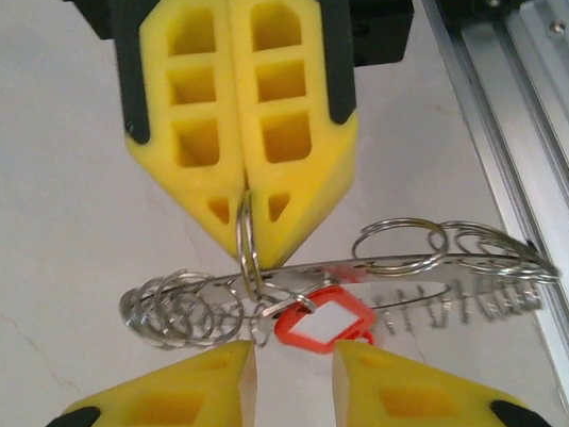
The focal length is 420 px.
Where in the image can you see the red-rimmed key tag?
(319,324)

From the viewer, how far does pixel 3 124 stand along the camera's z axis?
47.2 cm

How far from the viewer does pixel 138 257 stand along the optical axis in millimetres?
356

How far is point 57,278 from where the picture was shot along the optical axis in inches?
14.96

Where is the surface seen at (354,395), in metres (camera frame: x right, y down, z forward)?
(0.011, 0.029, 0.068)

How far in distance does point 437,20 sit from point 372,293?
21.6 cm

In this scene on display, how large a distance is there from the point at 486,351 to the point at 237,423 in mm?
226

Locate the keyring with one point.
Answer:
(250, 264)

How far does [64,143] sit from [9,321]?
17.8 centimetres

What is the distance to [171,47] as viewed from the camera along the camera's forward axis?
0.090 metres

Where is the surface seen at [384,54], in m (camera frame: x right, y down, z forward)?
(0.034, -0.054, 0.141)

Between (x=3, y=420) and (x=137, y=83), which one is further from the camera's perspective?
(x=3, y=420)

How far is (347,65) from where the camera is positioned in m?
0.087

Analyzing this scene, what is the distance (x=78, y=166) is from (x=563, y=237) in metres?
0.411

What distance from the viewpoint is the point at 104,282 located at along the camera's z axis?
361 millimetres

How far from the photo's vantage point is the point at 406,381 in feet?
0.235

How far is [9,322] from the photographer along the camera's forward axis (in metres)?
0.386

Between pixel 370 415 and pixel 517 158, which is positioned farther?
pixel 517 158

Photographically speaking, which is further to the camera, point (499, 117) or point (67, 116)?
point (67, 116)
